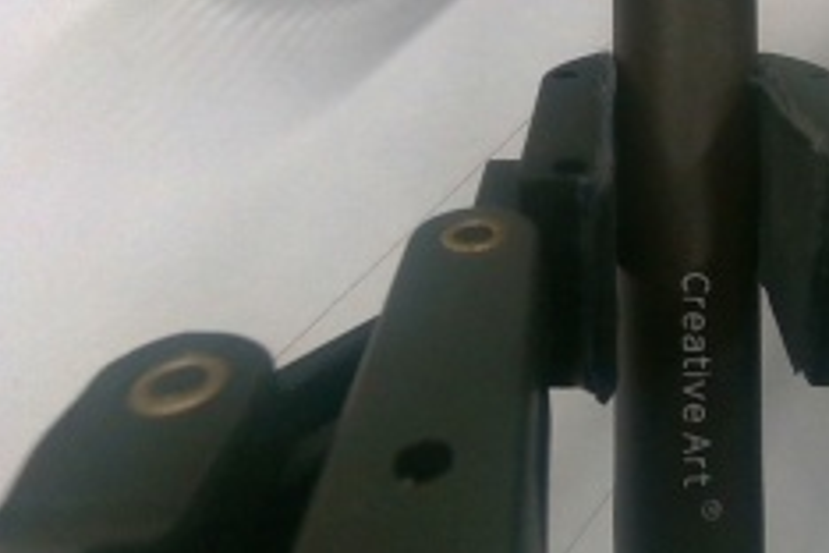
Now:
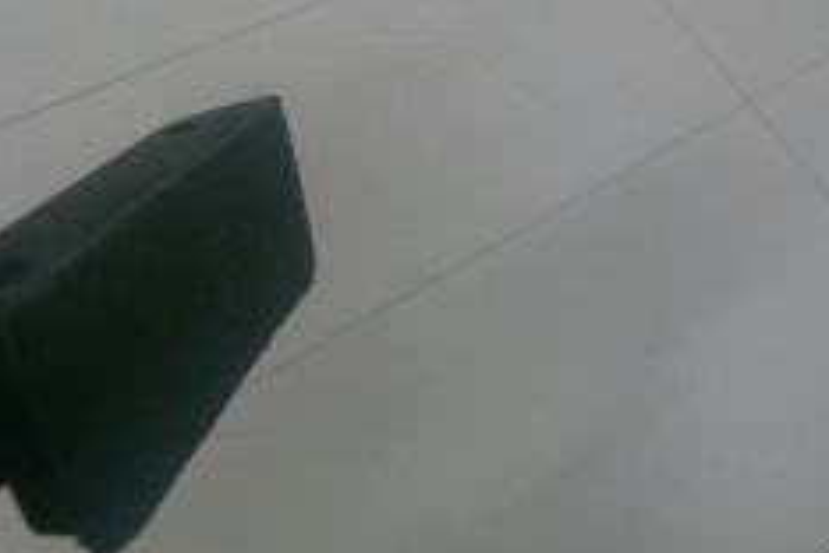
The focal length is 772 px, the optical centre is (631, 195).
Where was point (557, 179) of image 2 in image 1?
out of view
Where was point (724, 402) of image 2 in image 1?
out of view
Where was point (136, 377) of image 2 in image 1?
on the gripper
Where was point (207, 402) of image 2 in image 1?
on the gripper
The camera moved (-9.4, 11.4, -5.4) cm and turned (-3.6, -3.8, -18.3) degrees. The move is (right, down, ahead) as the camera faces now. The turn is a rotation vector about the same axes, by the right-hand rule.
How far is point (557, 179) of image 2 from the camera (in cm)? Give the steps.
Same point in image 1: out of view, so can't triangulate
Depth ≈ 21.0 cm
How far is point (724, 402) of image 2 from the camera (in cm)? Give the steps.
Same point in image 1: out of view, so can't triangulate
Depth ≈ 19.0 cm
